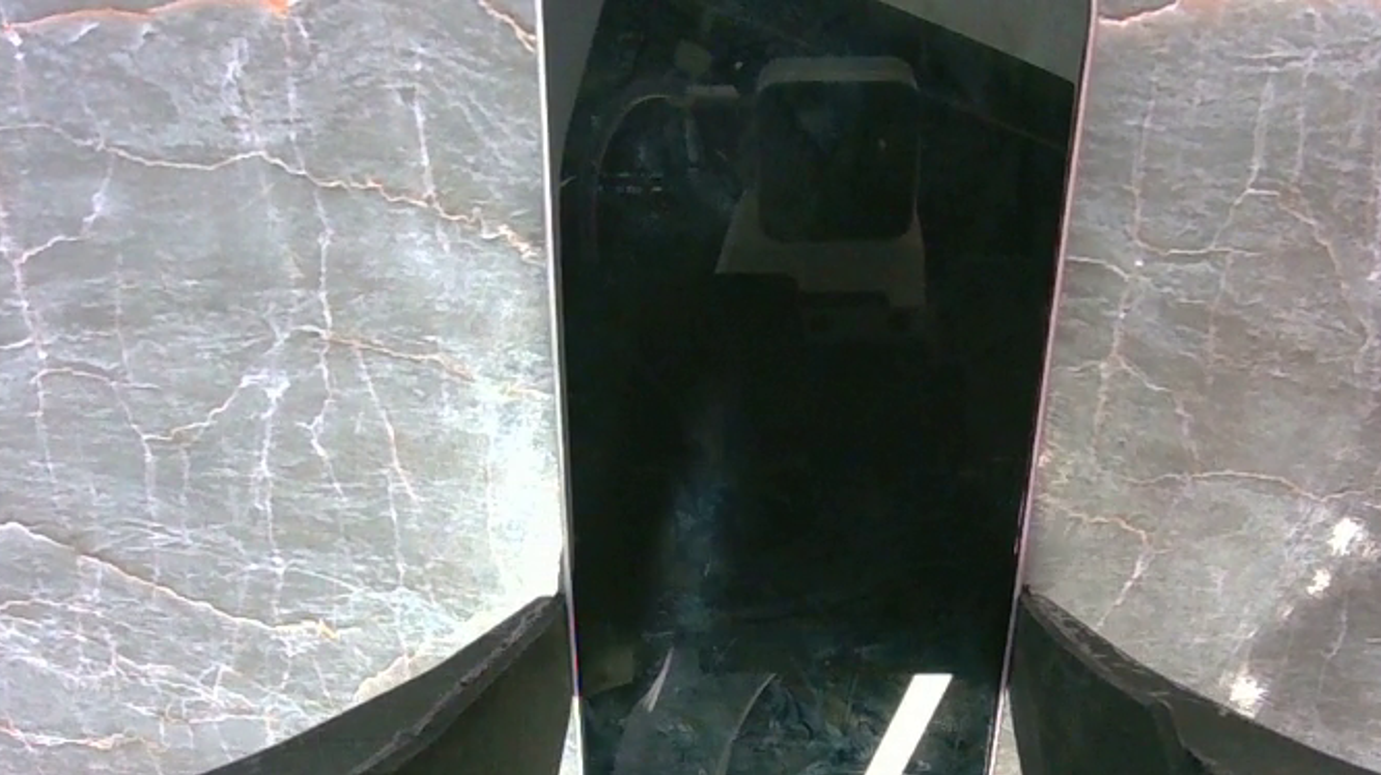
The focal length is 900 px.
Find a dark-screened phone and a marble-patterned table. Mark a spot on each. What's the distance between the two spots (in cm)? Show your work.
Dark-screened phone: at (803, 374), depth ≈ 12.9 cm
Marble-patterned table: at (224, 353), depth ≈ 13.7 cm
Difference in the image plane ≈ 8.9 cm
Depth difference = 13.7 − 12.9 = 0.8 cm
Straight-line distance = √(difference in the image plane² + depth difference²) = √(8.9² + 0.8²) = 8.9 cm
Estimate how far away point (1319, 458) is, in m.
0.142
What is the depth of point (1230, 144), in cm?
12.4
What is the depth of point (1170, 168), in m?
0.126
